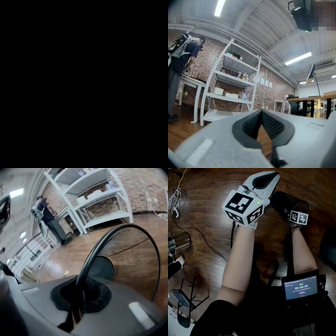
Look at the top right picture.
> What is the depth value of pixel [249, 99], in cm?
167.5
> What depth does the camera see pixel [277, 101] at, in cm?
209.7
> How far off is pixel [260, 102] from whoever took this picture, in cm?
185.5
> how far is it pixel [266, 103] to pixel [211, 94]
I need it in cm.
185.6
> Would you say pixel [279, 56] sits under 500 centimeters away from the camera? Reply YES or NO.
YES
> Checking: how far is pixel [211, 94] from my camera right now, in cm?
72.9
